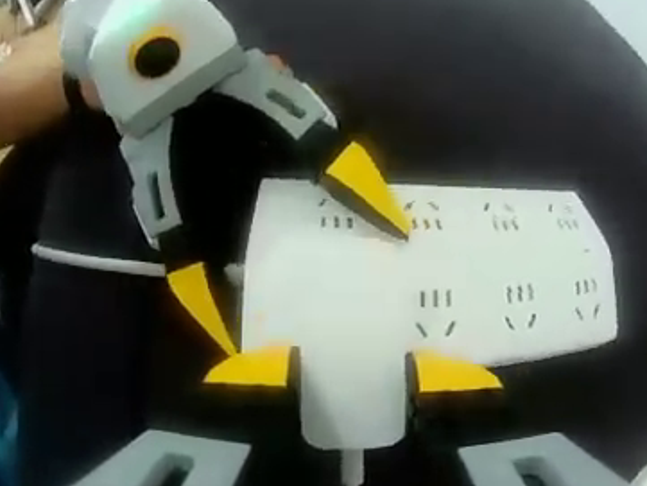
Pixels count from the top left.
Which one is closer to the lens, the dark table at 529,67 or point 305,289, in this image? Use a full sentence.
Of the dark table at 529,67 and point 305,289, the shallower in depth is point 305,289.

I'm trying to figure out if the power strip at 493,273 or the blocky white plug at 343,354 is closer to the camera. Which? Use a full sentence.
In the comparison between the power strip at 493,273 and the blocky white plug at 343,354, the closer to the camera is the blocky white plug.

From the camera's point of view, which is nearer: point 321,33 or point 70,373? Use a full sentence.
Comparing point 321,33 with point 70,373, the nearer to the camera is point 70,373.

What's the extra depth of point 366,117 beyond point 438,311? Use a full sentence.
Along the depth axis, point 366,117 lies beyond point 438,311 by 9.1 centimeters.

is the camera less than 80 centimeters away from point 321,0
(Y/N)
Y.

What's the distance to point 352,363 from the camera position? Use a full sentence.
From where the picture was taken, point 352,363 is about 14.6 centimeters away.

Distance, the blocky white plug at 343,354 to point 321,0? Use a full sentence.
The Euclidean distance from the blocky white plug at 343,354 to point 321,0 measures 34.9 centimeters.

